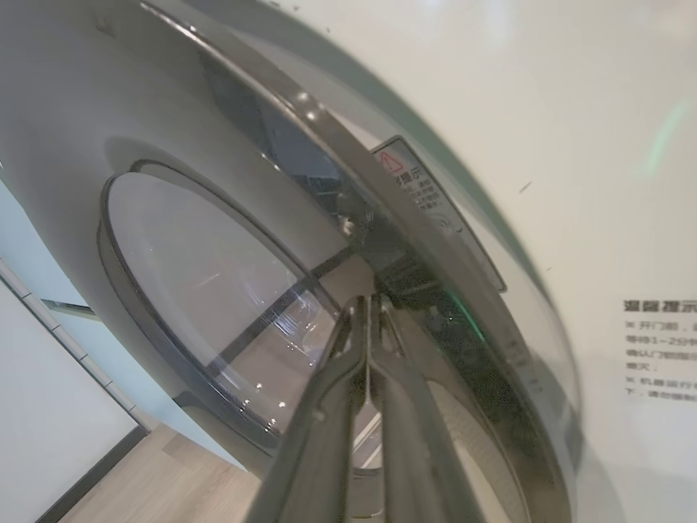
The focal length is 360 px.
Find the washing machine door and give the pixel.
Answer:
(197, 275)

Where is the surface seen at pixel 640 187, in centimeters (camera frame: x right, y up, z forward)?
(6.2, 1.6, 7.0)

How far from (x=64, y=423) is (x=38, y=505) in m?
0.212

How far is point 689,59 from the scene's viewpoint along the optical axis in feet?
0.199

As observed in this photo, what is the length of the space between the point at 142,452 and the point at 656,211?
1062 mm

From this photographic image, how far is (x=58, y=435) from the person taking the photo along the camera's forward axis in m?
0.965

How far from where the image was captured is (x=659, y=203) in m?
0.070

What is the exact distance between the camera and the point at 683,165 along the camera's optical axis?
0.064 m

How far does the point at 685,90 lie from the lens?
6.1cm

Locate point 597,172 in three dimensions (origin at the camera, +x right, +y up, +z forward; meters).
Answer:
(0.055, 0.020, 0.074)

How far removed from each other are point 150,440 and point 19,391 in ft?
1.183

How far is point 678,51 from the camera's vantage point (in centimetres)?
6.1

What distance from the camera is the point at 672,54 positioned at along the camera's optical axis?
0.203 ft

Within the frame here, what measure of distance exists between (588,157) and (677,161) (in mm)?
16

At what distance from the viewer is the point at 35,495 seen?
33.26 inches
